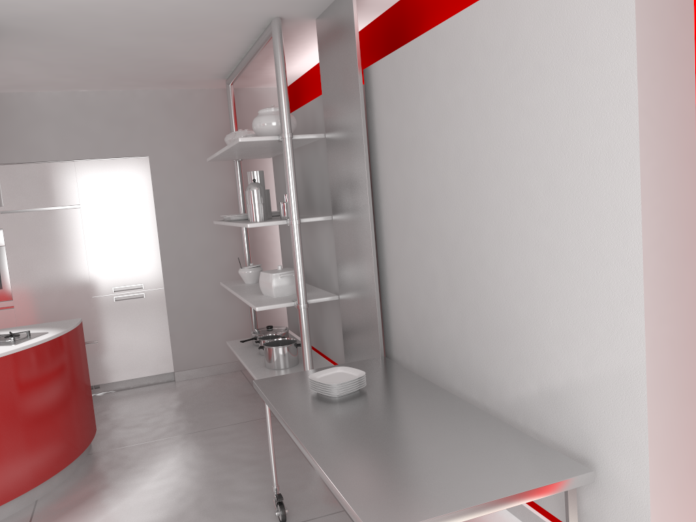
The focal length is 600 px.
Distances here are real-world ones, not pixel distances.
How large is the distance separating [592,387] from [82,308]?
4.51m

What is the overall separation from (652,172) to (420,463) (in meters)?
1.11

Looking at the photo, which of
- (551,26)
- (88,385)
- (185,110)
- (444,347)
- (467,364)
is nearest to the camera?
(551,26)

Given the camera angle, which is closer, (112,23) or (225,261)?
(112,23)

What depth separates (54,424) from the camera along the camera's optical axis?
138 inches

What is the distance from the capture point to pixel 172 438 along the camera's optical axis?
13.6 ft

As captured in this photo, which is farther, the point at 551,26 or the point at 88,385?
the point at 88,385

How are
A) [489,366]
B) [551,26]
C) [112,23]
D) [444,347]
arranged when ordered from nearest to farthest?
[551,26]
[489,366]
[444,347]
[112,23]

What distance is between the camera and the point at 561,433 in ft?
6.54

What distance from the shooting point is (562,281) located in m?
1.90

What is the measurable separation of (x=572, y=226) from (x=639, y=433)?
0.61 meters

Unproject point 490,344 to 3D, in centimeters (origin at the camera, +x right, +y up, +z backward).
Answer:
(55, -32, -233)

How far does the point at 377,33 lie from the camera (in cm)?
367

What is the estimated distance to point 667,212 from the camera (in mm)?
1611

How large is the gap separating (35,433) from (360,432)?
7.01 feet

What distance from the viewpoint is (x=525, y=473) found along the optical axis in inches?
71.3

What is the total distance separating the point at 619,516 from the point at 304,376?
1.59m

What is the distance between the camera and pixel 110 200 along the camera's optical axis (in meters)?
5.20

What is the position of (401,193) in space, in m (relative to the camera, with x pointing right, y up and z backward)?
(0.26, 0.33, -2.92)

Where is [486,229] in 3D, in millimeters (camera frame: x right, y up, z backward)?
(519, 119, -2268)

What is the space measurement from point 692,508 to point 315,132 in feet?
9.99

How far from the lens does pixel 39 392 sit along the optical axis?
3.41 meters

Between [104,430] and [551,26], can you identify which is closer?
[551,26]
